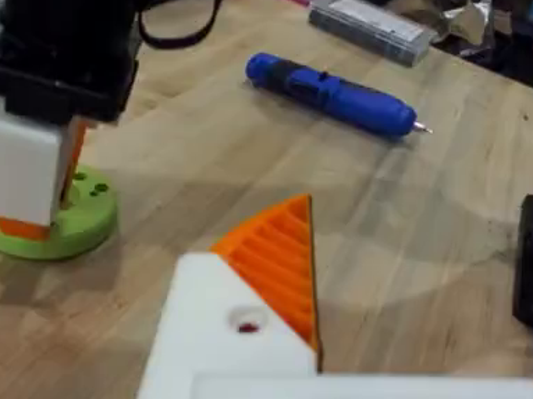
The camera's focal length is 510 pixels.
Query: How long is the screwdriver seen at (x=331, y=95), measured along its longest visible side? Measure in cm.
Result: About 22.8 centimetres
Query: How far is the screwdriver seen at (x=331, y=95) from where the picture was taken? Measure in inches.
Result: About 22.6 inches
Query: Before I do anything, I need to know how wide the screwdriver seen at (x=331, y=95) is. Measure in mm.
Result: About 45 millimetres
